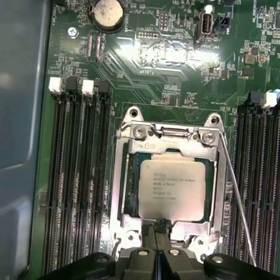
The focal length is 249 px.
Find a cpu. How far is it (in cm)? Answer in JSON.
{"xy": [170, 188], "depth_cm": 16.1}
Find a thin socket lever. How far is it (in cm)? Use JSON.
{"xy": [238, 199], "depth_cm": 16.8}
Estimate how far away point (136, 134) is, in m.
0.16
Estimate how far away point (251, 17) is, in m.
0.17
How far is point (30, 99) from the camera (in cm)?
15.8
